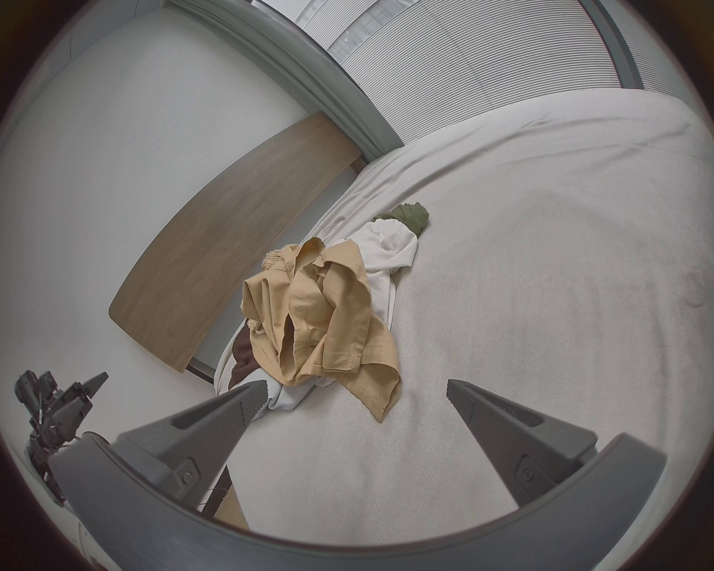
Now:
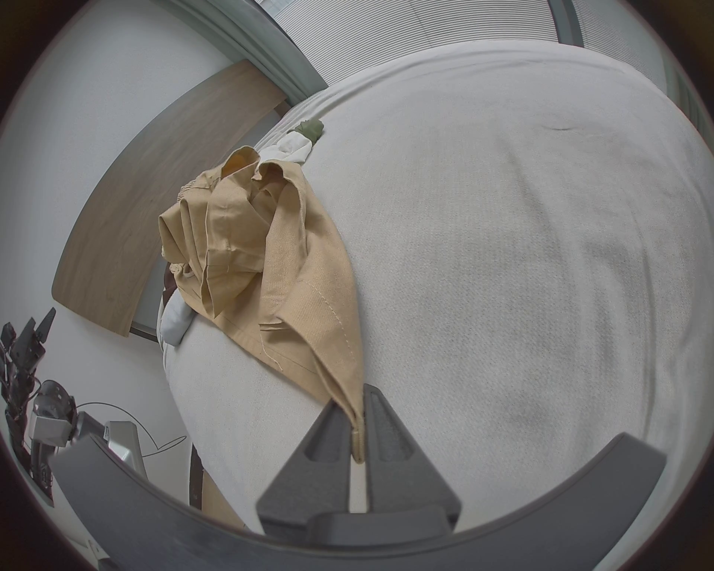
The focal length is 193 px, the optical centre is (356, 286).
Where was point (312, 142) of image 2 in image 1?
[417, 236]
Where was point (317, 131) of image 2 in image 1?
[421, 222]
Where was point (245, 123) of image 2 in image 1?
[323, 180]
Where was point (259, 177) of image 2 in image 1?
moved
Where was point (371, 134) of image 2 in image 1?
[505, 258]
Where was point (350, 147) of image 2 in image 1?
[479, 271]
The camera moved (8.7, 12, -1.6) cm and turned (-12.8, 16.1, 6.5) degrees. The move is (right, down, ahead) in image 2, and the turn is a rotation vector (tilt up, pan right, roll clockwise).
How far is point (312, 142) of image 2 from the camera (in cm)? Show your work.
Match in image 1: (417, 236)
Lens distortion: too large to triangulate
Depth ~ 32.2 cm
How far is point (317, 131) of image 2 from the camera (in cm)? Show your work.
Match in image 1: (421, 222)
Lens distortion: too large to triangulate
Depth ~ 31.5 cm
